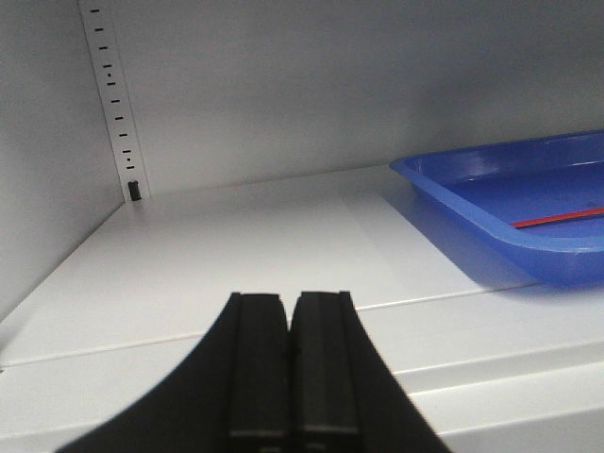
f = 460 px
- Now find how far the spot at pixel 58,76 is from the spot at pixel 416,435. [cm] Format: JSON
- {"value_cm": 45}
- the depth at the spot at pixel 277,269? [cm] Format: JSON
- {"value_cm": 31}
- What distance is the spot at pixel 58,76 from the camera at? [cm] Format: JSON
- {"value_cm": 43}
